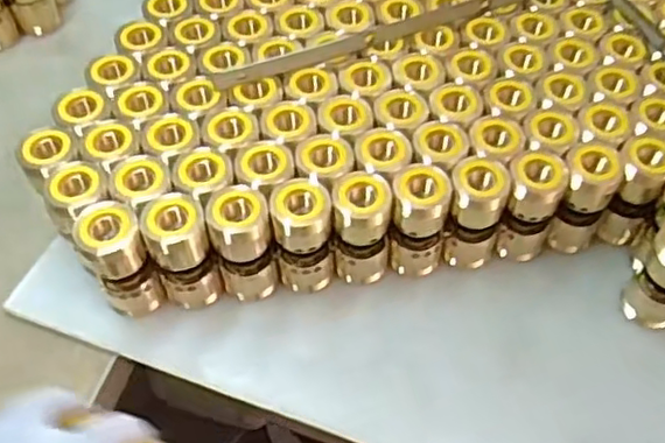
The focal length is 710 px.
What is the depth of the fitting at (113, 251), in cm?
49.5
